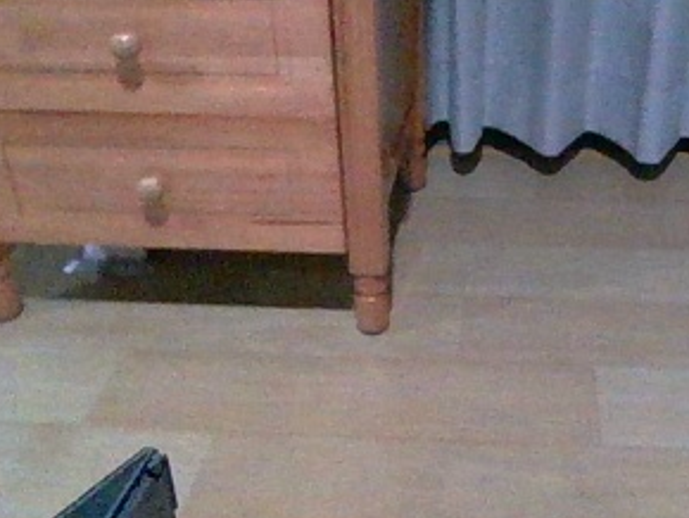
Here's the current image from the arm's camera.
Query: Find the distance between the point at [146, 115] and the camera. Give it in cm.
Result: 91.4 cm
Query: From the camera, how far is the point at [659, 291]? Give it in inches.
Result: 43.4 in
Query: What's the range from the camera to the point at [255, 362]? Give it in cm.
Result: 103.2 cm
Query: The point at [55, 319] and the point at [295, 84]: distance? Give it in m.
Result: 0.429 m
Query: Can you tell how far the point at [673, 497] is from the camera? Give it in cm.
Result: 80.8 cm
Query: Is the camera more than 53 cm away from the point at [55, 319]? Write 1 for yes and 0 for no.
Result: 1
